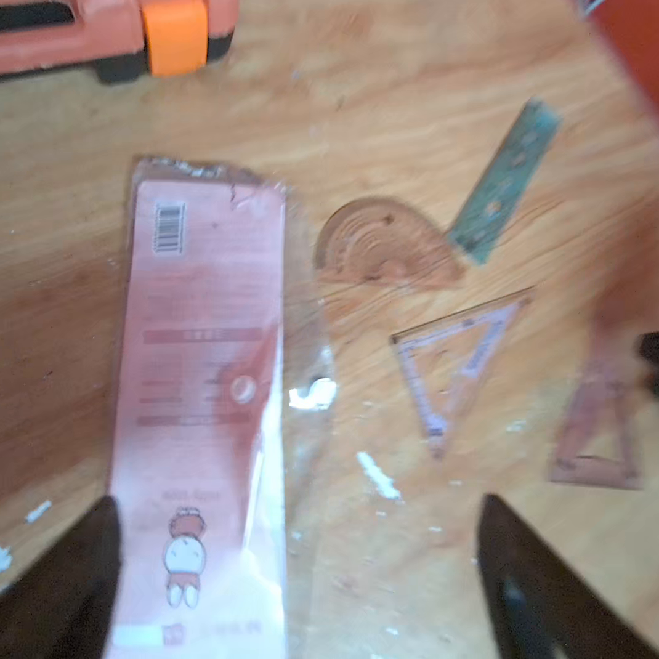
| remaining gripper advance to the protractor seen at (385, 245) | 16.5cm |
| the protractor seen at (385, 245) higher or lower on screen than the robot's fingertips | higher |
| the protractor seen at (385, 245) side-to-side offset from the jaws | right 5.3cm |
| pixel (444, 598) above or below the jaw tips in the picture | below |
